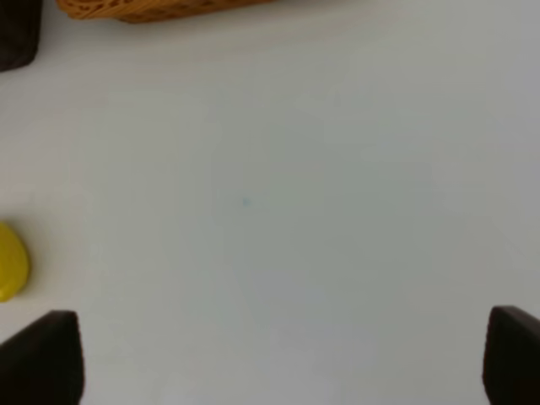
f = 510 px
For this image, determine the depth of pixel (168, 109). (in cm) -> It's about 48.5 centimetres away.
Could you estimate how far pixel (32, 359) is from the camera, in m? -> That's 0.097 metres.
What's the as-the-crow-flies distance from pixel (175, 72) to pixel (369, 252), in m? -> That's roughly 0.254 metres.
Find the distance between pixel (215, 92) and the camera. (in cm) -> Somewhere near 47.7 centimetres.
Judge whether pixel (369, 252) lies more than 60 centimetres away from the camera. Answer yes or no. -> No
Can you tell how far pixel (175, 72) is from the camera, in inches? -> It's about 19.4 inches away.
